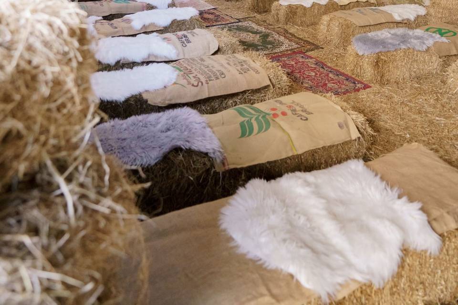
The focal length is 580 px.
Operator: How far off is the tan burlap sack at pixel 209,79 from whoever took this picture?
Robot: 310.4 cm.
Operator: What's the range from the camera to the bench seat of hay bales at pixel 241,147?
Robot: 254.4 cm.
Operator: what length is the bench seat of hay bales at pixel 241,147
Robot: 117.8 cm.
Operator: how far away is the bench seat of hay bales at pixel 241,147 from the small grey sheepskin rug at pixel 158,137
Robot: 36.2 cm.
